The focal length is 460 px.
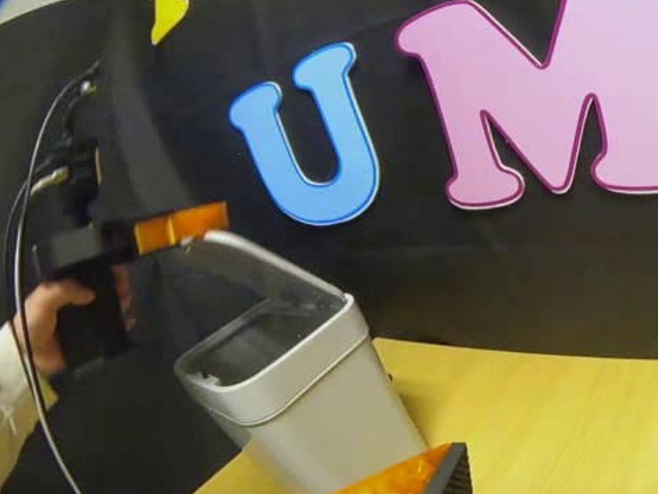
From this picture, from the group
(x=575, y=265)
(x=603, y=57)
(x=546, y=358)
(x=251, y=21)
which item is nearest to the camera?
(x=603, y=57)

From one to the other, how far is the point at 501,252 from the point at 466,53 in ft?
1.134

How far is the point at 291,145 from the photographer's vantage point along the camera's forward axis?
0.893 m

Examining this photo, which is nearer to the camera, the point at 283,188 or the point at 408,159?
the point at 408,159

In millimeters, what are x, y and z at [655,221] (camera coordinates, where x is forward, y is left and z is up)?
(453, -404, 43)

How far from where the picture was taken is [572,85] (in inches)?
17.99

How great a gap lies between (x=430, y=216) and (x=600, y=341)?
36.6 cm

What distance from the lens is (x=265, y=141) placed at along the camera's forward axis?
92.9cm

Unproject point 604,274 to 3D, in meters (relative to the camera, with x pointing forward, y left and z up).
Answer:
(0.543, -0.384, -0.044)

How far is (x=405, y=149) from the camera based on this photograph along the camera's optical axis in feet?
2.286

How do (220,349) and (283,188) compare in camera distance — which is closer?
(220,349)

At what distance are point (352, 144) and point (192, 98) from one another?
46.3 cm

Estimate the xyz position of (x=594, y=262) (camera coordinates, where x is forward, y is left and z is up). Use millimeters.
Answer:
(546, -368, -23)

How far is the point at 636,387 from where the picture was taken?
512mm

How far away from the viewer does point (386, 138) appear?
71.6 centimetres

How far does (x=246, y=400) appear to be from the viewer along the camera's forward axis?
462mm

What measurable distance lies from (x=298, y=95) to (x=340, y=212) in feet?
0.877

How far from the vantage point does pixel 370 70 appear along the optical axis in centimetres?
67.9

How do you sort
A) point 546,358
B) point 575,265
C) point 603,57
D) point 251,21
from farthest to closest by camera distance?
point 251,21 → point 546,358 → point 575,265 → point 603,57

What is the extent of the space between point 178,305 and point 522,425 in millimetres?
945

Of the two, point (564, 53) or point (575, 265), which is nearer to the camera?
point (564, 53)

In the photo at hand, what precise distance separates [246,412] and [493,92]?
533mm

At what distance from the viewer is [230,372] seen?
23.53 inches
